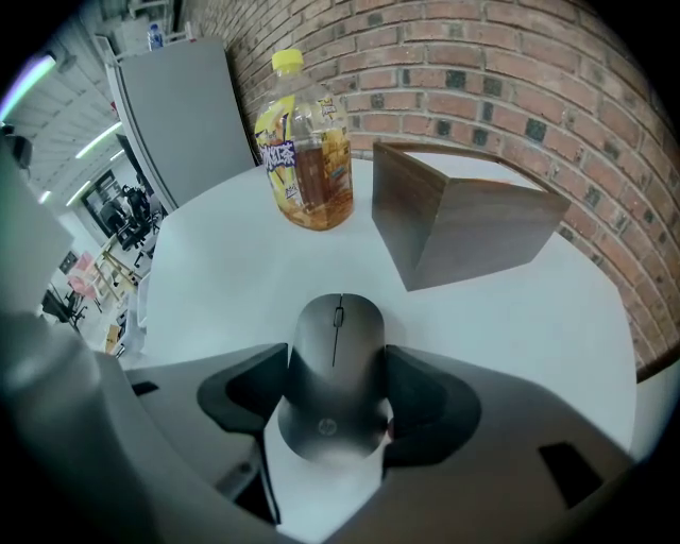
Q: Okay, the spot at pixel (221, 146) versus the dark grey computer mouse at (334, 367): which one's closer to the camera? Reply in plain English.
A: Weighing the spot at pixel (221, 146) against the dark grey computer mouse at (334, 367) for camera distance, the nearer is the dark grey computer mouse at (334, 367).
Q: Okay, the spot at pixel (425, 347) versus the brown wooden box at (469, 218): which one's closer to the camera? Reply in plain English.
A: Weighing the spot at pixel (425, 347) against the brown wooden box at (469, 218) for camera distance, the nearer is the brown wooden box at (469, 218).
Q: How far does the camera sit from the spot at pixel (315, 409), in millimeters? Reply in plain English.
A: In camera coordinates, the spot at pixel (315, 409) has a depth of 67 millimeters.
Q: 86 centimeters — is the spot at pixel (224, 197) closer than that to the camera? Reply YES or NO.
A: YES.
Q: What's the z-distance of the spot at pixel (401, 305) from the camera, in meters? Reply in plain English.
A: Measured from the camera, the spot at pixel (401, 305) is 0.13 meters away.
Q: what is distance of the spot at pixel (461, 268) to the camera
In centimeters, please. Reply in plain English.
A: The distance from the camera to the spot at pixel (461, 268) is 12 centimeters.
